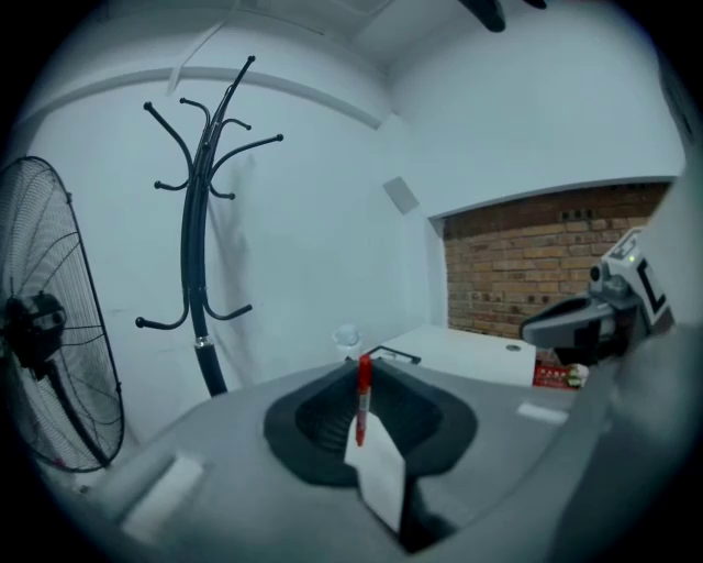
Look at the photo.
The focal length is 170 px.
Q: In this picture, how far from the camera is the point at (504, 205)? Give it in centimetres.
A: about 65.8 centimetres
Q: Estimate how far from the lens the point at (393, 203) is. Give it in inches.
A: about 37.6 inches
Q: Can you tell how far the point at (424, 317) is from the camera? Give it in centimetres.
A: about 91.6 centimetres
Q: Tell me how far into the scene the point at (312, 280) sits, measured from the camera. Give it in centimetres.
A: about 65.6 centimetres
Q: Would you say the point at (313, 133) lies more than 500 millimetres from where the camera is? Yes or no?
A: yes
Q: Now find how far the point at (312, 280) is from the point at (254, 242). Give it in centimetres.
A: about 26.5 centimetres
